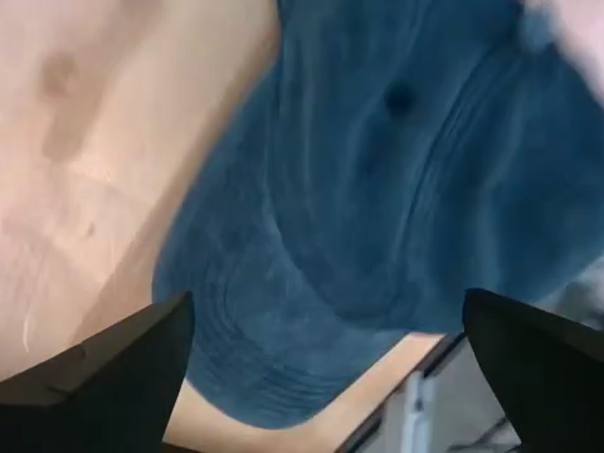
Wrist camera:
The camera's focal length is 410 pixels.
depth of the spot at pixel column 35, row 147:
14.7cm.
real distance the spot at pixel column 69, row 82 to the spot at pixel column 194, row 142:
4.8cm.
farther from viewpoint the spot at pixel column 588, row 234 vs the spot at pixel column 307, row 423:
The spot at pixel column 307, row 423.
